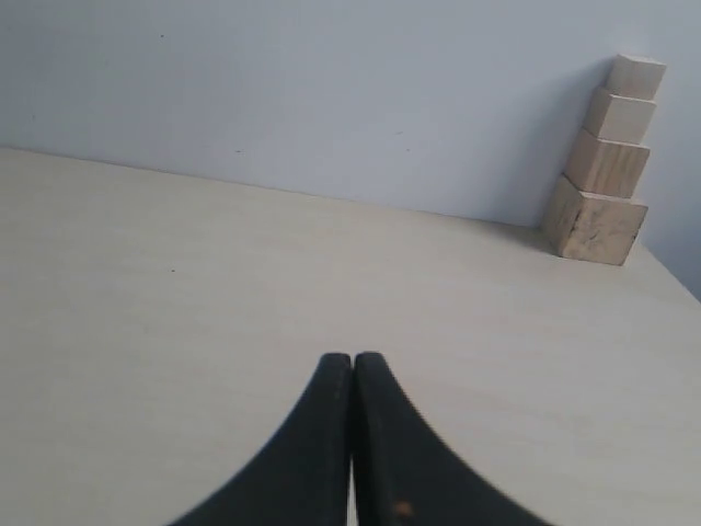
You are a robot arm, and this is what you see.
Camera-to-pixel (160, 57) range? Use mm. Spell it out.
six hundred seventeen millimetres

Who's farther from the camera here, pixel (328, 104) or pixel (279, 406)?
pixel (328, 104)

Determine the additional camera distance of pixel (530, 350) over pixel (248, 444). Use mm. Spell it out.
one hundred thirty-seven millimetres

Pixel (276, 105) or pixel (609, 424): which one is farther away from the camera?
pixel (276, 105)

